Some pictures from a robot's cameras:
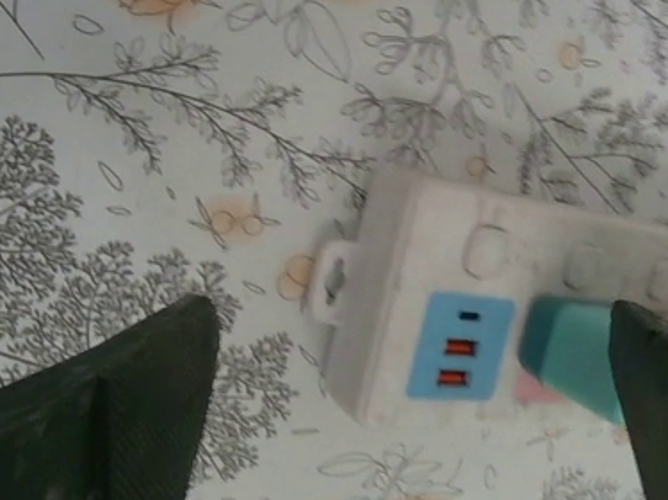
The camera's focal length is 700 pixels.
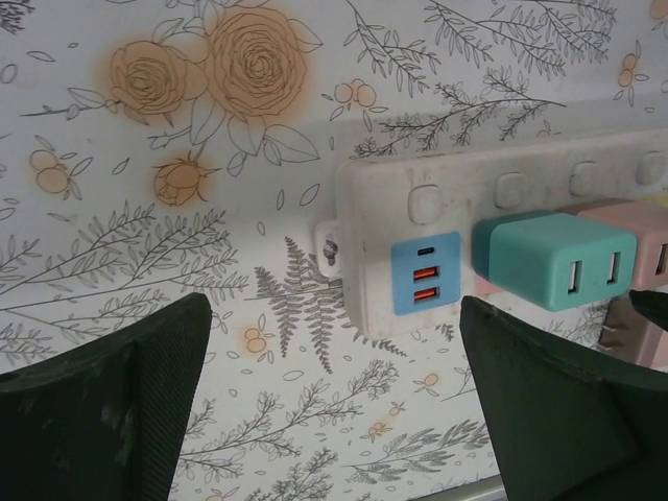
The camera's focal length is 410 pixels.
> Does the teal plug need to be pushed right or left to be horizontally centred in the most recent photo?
left
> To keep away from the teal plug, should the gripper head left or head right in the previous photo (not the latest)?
left
